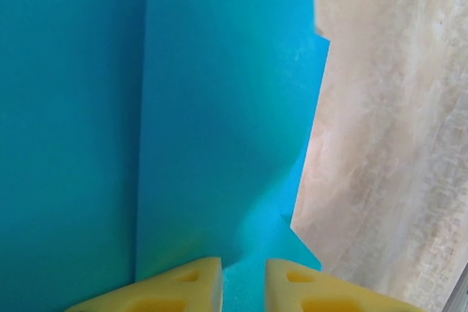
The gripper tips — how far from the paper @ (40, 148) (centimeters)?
5.9 cm
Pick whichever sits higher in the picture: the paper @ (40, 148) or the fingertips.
the paper @ (40, 148)
